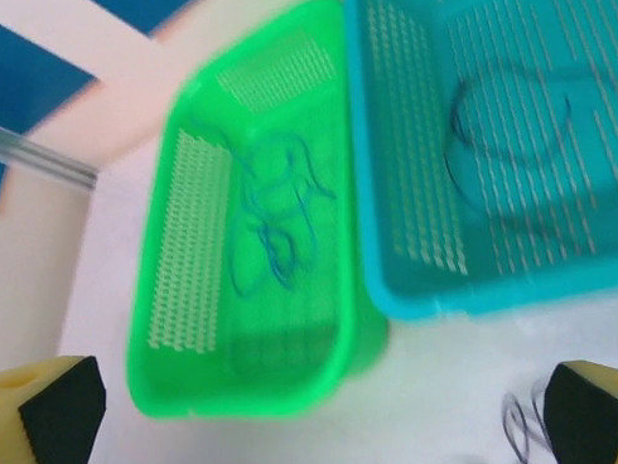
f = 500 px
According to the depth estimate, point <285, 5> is 0.55 meters from the camera.
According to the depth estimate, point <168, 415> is 0.41 meters from the camera.
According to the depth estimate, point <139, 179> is 0.79 meters from the camera.
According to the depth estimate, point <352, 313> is 0.32 meters from the camera.
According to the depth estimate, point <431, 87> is 0.43 meters from the camera.
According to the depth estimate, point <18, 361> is 0.79 meters from the camera.
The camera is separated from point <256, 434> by 0.47 meters.
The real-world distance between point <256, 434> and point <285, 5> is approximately 0.46 meters.
